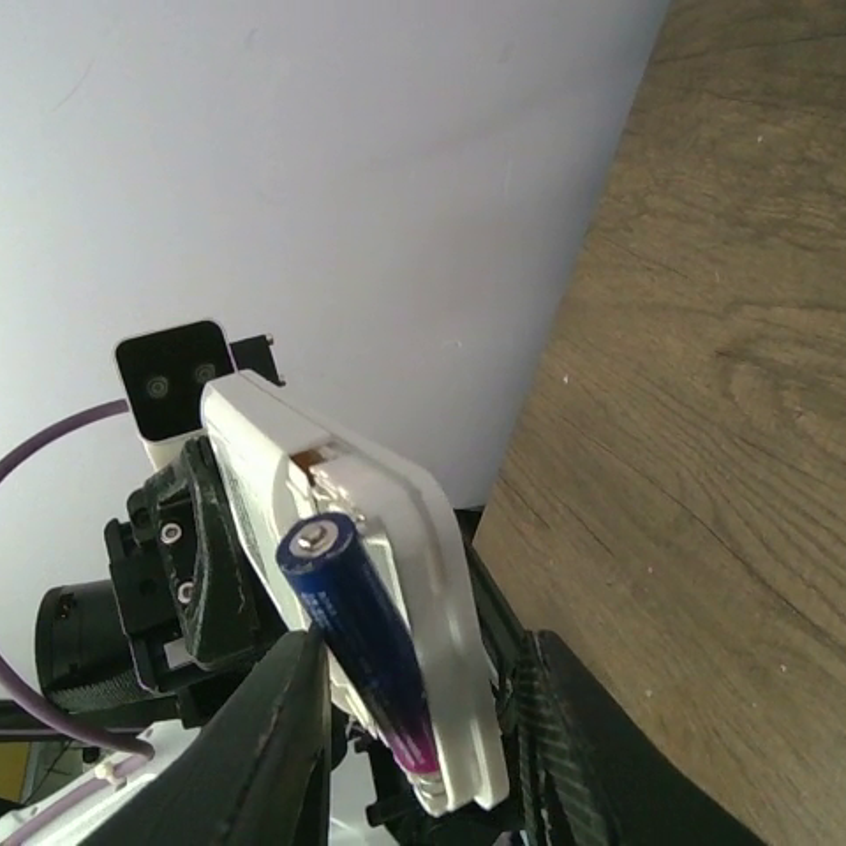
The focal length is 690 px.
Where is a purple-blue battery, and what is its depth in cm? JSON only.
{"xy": [326, 568], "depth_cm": 8.4}
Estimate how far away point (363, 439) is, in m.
0.112
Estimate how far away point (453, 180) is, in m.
0.614
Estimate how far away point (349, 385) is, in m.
0.671
